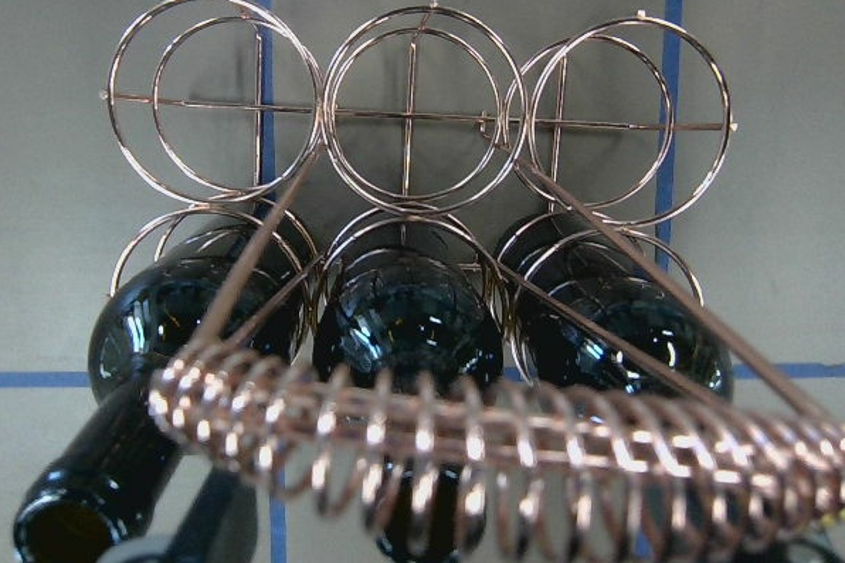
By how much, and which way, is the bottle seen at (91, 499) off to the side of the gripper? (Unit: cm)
7.8cm to the left.
